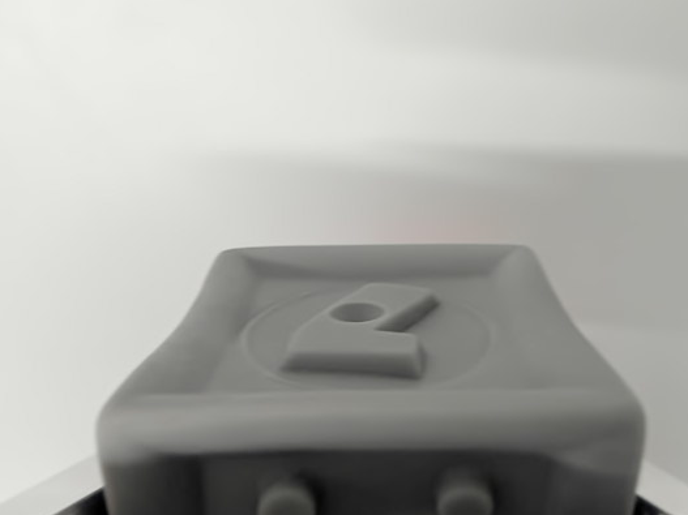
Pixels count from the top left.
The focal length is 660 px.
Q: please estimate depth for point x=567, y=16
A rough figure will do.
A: about 203 mm
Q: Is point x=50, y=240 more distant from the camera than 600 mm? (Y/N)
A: N
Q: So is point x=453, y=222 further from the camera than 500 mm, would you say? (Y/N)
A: N
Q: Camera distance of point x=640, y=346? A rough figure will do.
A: about 235 mm
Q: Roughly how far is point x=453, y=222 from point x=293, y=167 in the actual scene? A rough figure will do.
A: about 58 mm
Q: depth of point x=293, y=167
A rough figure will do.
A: about 223 mm
